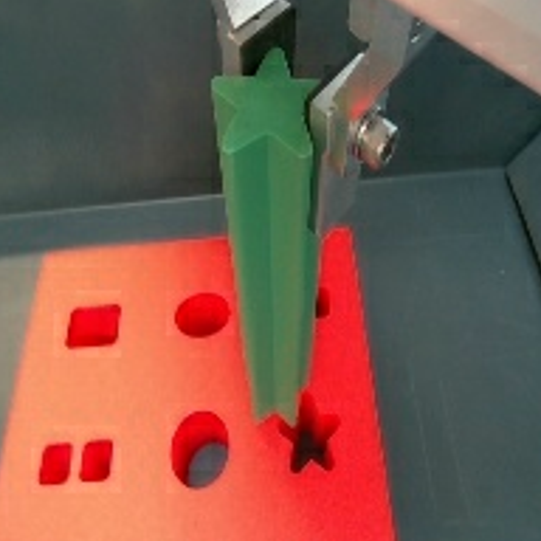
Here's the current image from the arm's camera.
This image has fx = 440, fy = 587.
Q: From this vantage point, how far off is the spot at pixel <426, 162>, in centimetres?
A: 40.4 cm
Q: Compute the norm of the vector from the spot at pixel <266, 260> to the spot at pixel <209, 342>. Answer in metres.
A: 0.151 m
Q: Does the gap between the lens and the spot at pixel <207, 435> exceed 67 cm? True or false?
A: false
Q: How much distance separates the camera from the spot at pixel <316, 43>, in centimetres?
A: 33.8 cm
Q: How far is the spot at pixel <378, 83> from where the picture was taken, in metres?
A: 0.107 m
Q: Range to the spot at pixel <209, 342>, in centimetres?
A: 29.2 cm
